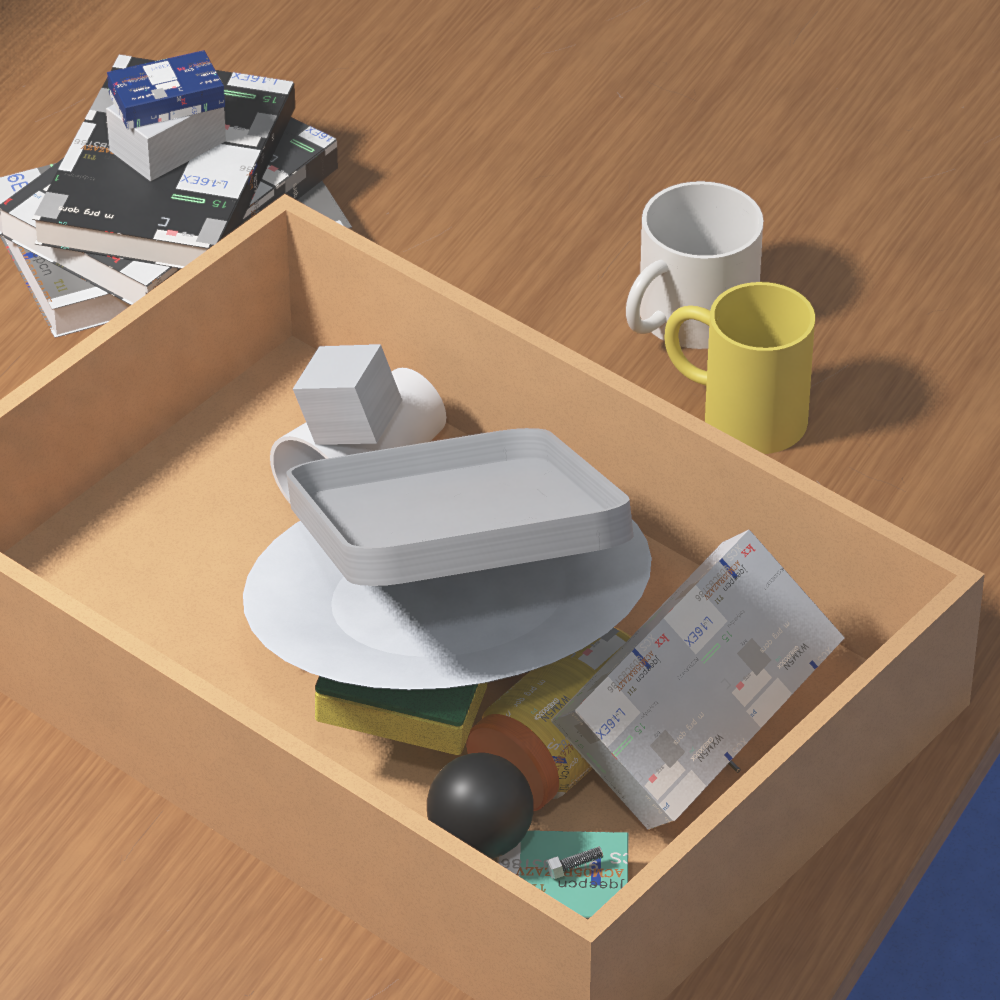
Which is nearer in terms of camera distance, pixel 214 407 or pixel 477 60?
pixel 214 407

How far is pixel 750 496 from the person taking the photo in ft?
8.775

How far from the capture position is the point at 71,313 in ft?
9.587

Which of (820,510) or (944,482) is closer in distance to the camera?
(820,510)

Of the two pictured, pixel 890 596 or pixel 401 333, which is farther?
pixel 401 333

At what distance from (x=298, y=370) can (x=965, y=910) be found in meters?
0.922

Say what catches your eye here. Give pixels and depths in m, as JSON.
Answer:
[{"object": "bolt", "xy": [572, 861], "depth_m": 2.506}, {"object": "tray", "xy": [457, 506], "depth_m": 2.592}]

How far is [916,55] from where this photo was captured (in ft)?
10.416

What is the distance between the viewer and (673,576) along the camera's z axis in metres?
2.745

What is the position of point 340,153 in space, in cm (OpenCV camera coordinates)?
(-12.2, -26.4, 308.5)

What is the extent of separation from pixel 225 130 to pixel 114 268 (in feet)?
0.495

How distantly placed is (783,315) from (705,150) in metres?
0.290

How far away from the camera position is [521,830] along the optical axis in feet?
8.188

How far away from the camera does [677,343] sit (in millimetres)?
2853

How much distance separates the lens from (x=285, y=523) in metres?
2.783

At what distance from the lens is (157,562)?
108.45 inches

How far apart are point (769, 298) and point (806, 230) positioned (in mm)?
201

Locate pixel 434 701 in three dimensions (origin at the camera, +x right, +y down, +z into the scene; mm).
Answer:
(-41, 127, 2544)
